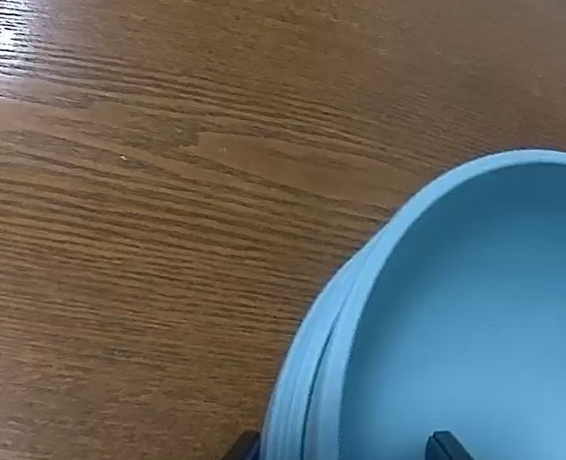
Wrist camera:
Work out how far point (186, 400) is from point (466, 207). Report lengths in centimetres.
Answer:
~11.4 cm.
What distance is point (445, 323) from the camera at (centimetres)?
Answer:
~16.1 cm.
Point (186, 400): how much farther than point (496, 425) (centimetres)?
Answer:
~2.7 cm.
Is point (133, 12) more remote from the camera than point (21, 243)? (Y/N)
Answer:
Y.
Along the viewing direction, how far away is point (466, 207) (centimetres)?
Answer:
~14.0 cm.
Give me the range from the camera to point (132, 127). Report lengths in centimetres.
Answer:
~23.8 cm.
